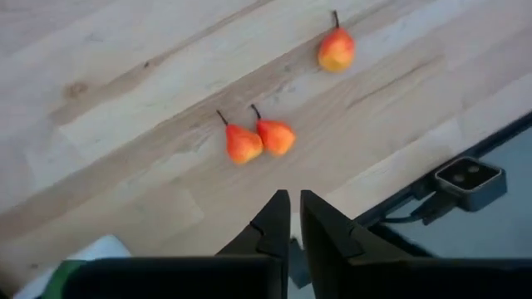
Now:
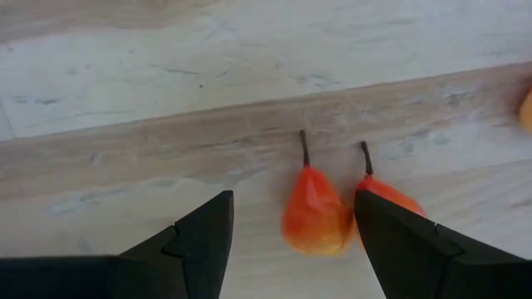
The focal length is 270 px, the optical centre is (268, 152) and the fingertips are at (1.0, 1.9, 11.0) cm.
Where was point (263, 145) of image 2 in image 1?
[203, 124]
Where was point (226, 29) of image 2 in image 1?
[166, 77]
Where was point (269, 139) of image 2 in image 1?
[206, 120]
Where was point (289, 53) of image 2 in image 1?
[198, 77]
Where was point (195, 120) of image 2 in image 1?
[167, 124]
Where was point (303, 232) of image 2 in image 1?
[239, 154]
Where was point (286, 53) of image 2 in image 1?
[198, 77]
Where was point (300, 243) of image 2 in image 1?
[237, 161]
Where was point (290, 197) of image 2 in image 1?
[227, 144]
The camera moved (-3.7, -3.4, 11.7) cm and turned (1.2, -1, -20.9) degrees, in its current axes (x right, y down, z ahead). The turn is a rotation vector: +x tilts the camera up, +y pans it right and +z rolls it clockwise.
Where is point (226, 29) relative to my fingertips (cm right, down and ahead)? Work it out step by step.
Same point in image 1: (166, 77)
Lens distortion: small
Without the rotation = (166, 77) rotated by (-1.2, 1, 20.9) degrees = (204, 53)
Parallax in y = 53 - 29 = 24 px
Pixels from centre = 53 - 152 = -99 px
Depth = (focal length · move down - pixels from centre · move ahead) / parallax = (270 · (-3.4) - (-99) · 11.7) / 24 = (-918 - (-1158.3)) / 24 = 240.3 / 24 = 10.0 cm
Right of the camera = (x - centre x) · depth / focal length = (226 - 268) · 10.0 / 270 = -1.6 cm
Down from the camera = (y - centre y) · depth / focal length = (29 - 152) · 10.0 / 270 = -4.6 cm
From the fingertips = (right, down, depth) - fingertips = (-1.6, -4.6, 10.0) - (1.0, 1.9, 11.0) = (-2.6, -6.5, -1.0) cm
Between the fingers? no
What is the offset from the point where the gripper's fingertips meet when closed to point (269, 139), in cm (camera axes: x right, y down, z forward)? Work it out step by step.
Same point in image 1: (206, 120)
Lens distortion: small
Without the rotation = (206, 120) rotated by (-1.2, 1, 20.9) degrees = (225, 107)
Parallax in x = 225 - 269 = -44 px
Pixels from centre = 225 - 268 = -43 px
Depth = (focal length · move right - pixels from centre · move ahead) / parallax = (270 · (-3.7) - (-43) · 11.7) / (-44) = (-999 - (-503.1)) / (-44) = -495.9 / (-44) = 11.3 cm
Right of the camera = (x - centre x) · depth / focal length = (269 - 268) · 11.3 / 270 = 0.0 cm
Down from the camera = (y - centre y) · depth / focal length = (139 - 152) · 11.3 / 270 = -0.5 cm
From the fingertips = (right, down, depth) - fingertips = (0.0, -0.5, 11.3) - (1.0, 1.9, 11.0) = (-1.0, -2.4, 0.3) cm
Between the fingers? no
